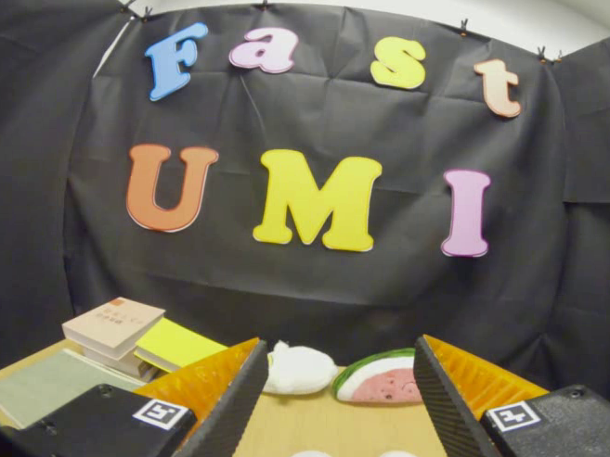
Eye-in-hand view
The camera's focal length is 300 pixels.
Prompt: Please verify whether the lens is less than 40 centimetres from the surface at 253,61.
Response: no

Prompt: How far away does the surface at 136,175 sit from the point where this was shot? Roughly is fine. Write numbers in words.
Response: ninety-three centimetres

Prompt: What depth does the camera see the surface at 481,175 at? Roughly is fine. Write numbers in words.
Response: eighty-three centimetres

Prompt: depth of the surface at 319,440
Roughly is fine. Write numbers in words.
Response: forty-two centimetres

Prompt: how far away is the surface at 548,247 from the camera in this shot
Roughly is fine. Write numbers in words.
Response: seventy-nine centimetres

